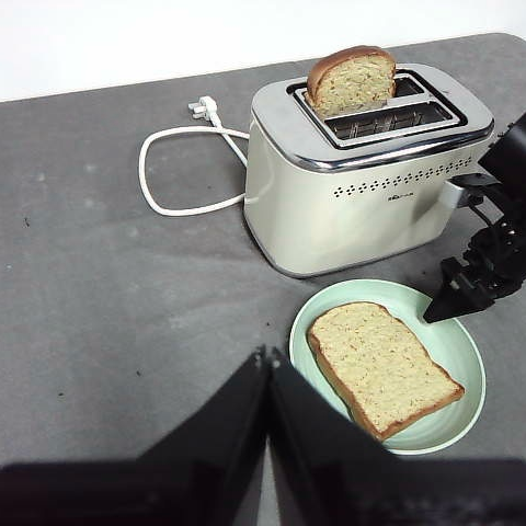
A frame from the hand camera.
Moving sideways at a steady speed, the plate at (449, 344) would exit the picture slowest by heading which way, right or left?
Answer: Left.
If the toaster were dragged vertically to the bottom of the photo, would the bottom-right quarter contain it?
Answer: Yes.
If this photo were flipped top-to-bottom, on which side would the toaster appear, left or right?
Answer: Right.
